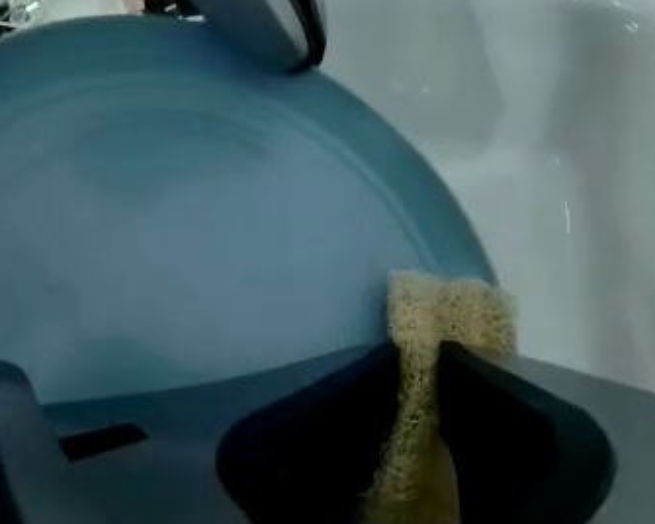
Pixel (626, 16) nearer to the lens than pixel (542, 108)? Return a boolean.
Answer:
True
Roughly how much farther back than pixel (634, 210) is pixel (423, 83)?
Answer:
About 3.4 inches
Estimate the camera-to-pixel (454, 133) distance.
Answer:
About 7.0 inches
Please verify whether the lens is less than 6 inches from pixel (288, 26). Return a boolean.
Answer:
True
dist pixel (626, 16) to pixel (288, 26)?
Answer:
About 6.9 inches
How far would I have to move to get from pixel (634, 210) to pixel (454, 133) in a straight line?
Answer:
About 5.0 inches
